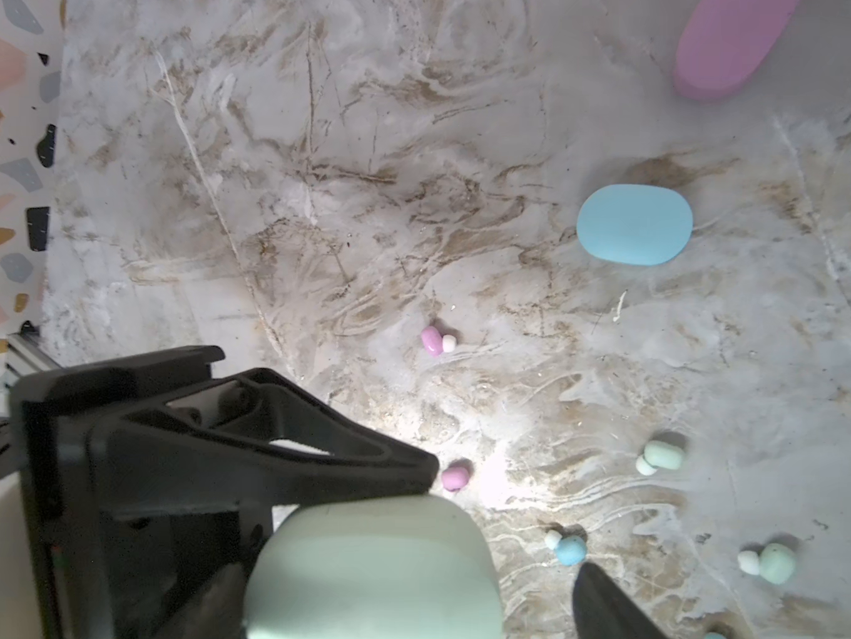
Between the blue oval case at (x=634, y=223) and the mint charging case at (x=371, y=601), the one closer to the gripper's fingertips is the mint charging case.
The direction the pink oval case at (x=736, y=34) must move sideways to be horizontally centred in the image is left.
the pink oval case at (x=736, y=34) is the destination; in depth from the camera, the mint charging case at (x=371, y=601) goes farther
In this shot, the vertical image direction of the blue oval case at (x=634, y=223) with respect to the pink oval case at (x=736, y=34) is down.
